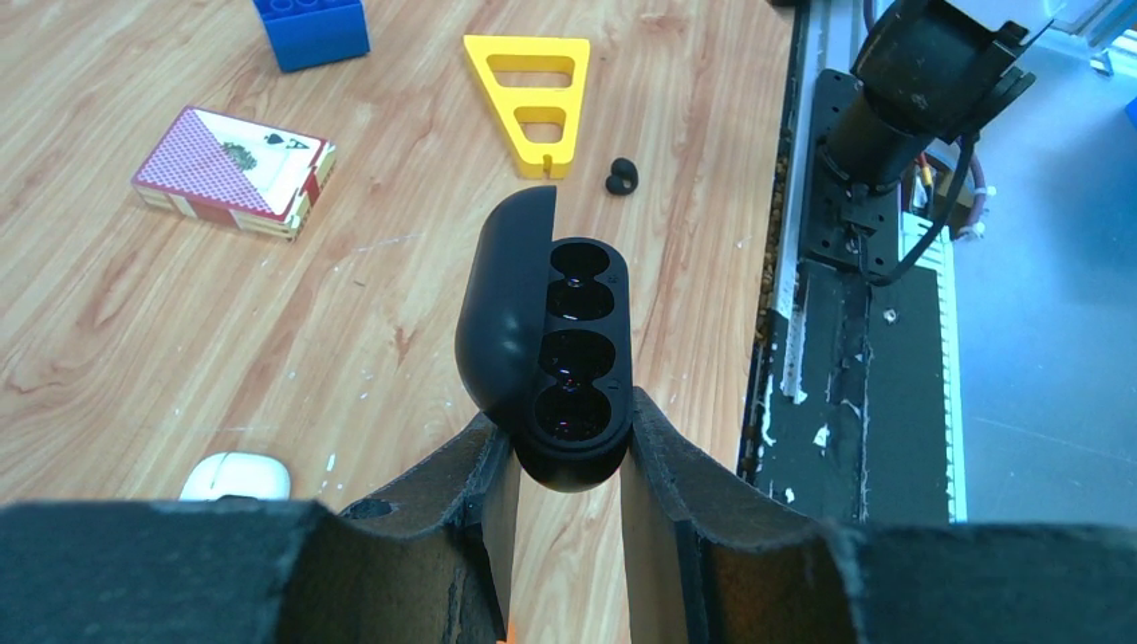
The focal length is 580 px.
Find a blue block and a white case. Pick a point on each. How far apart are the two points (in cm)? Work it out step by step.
Blue block: pixel (311, 27), depth ≈ 38.3 cm
White case: pixel (236, 475), depth ≈ 26.5 cm
Gap in the image plane ≈ 26.9 cm
Depth gap = 38.3 − 26.5 = 11.8 cm
Total distance = √(gap in the image plane² + depth gap²) = √(26.9² + 11.8²) = 29.4 cm
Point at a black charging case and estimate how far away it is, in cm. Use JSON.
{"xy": [570, 349], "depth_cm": 12.9}
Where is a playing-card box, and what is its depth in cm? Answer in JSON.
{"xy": [235, 171], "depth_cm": 33.9}
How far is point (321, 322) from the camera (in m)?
0.33
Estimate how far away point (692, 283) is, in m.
0.38
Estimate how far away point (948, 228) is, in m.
0.45
